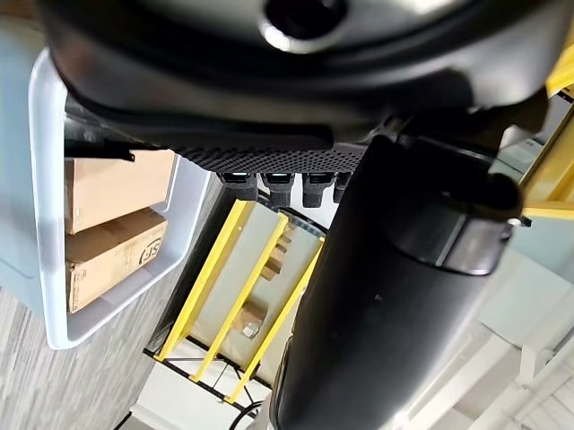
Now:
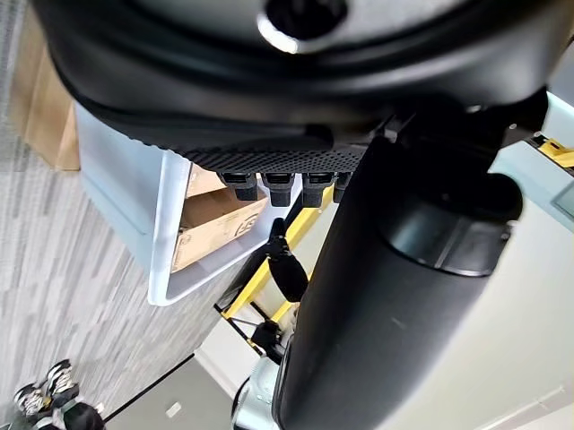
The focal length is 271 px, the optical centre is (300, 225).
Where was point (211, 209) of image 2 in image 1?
[104, 240]
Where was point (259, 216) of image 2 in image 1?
[164, 240]
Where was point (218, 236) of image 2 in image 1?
[119, 267]
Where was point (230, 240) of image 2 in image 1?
[135, 269]
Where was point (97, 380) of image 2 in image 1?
out of view
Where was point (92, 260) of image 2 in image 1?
out of view
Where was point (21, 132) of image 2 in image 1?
out of view
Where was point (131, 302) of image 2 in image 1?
[37, 367]
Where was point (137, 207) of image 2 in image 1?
[18, 250]
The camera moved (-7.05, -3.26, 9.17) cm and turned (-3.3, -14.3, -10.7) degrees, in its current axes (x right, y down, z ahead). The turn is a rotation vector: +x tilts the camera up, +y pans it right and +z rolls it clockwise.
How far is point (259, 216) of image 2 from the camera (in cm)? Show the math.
In image 1: (164, 240)
Lens distortion: small
With the camera's turn undone = (164, 240) rotated by (3.3, 14.3, 10.7) degrees = (241, 206)
Parallax in x = 241 − 259 = -18 px
Pixels from centre = 241 − 300 = -59 px
Depth = (focal length × move right − pixels from centre × move ahead) / parallax = (271 × (-7.05) − (-59) × 9.17) / (-18) = (-1910.55 − (-541.03)) / (-18) = -1369.52 / (-18) = 76.1 cm
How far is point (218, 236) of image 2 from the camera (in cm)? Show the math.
In image 1: (119, 267)
Lens distortion: small
With the camera's turn undone = (119, 267) rotated by (3.3, 14.3, 10.7) degrees = (202, 223)
Parallax in x = 202 − 218 = -16 px
Pixels from centre = 202 − 300 = -98 px
Depth = (focal length × move right − pixels from centre × move ahead) / parallax = (271 × (-7.05) − (-98) × 9.17) / (-16) = (-1910.55 − (-898.66)) / (-16) = -1011.89 / (-16) = 63.2 cm
